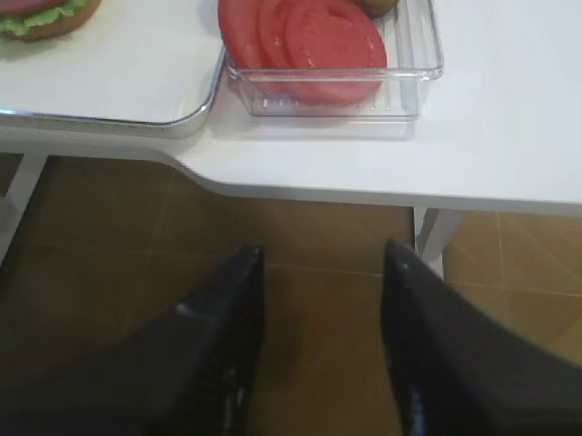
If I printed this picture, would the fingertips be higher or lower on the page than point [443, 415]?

In the picture, the fingertips appear higher than point [443, 415].

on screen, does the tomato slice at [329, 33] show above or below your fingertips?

The tomato slice at [329, 33] appears above the fingertips in the picture.

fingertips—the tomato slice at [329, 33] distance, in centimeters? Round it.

I estimate 25 cm.

